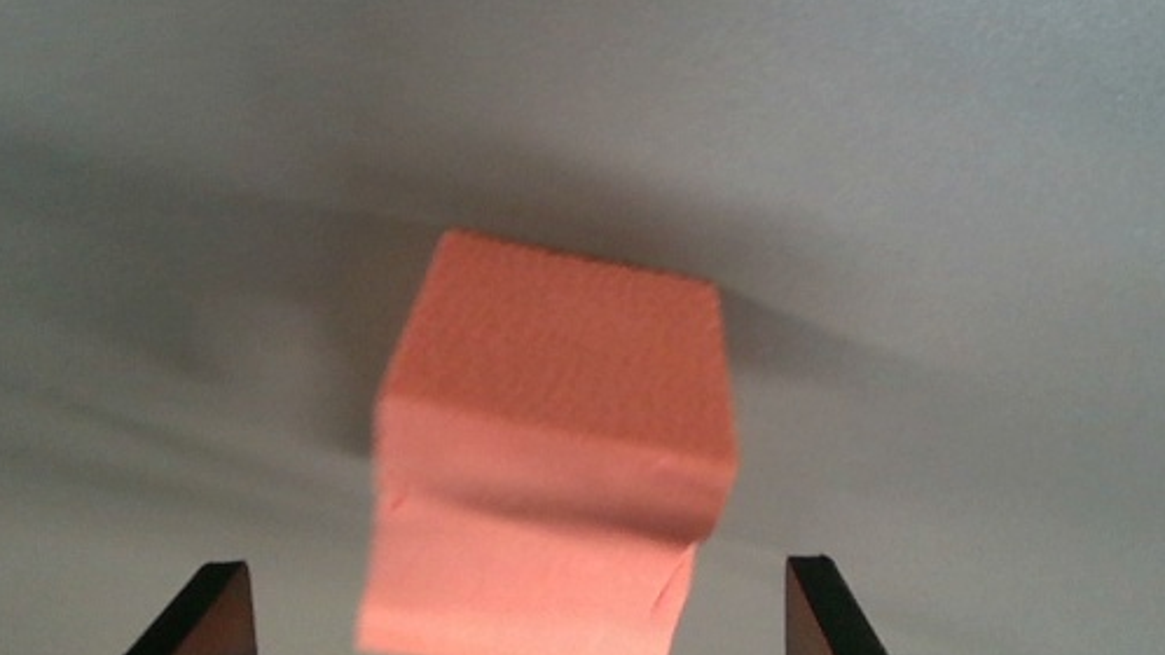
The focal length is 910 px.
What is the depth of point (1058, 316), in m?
0.193
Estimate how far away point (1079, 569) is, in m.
0.226
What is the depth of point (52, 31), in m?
0.181
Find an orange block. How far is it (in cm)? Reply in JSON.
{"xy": [553, 464], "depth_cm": 14.7}
